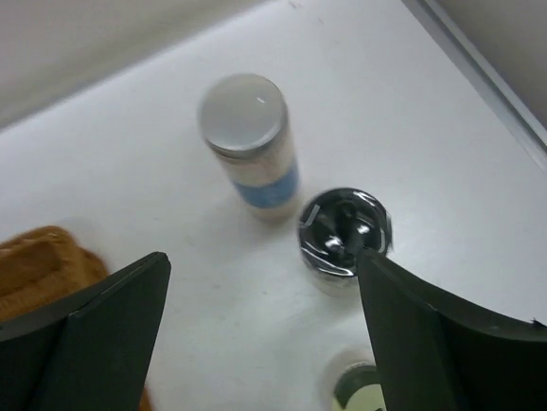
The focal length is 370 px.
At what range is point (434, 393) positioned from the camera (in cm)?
7.7

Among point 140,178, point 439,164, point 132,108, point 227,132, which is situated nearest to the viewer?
point 227,132

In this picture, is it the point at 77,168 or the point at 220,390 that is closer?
the point at 220,390

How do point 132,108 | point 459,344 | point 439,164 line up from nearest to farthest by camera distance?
point 459,344 → point 439,164 → point 132,108

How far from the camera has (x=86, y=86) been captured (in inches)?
18.51

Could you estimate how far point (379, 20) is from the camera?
17.21 inches

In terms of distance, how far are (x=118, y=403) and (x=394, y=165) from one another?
329 millimetres

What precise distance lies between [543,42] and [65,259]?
483 millimetres

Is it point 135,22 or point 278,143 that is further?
point 135,22

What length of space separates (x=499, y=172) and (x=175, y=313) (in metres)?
0.337

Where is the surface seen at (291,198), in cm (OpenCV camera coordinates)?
(1.6, -0.6, 33.3)

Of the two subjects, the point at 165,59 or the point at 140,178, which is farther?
the point at 165,59

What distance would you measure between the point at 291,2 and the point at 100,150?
0.296 meters

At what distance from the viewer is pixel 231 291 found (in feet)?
1.156

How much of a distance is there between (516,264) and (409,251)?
91 millimetres

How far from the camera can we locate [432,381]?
0.079 meters

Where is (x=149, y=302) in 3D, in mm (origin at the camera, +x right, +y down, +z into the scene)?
(-42, 33, 126)

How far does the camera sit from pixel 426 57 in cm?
40.8

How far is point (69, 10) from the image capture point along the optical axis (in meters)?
0.393

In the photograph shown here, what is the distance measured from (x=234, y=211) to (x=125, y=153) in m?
0.151

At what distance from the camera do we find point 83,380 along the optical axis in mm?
84

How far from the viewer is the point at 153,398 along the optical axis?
1.083 ft

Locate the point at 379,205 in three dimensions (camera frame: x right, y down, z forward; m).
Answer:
(0.069, 0.000, 0.245)
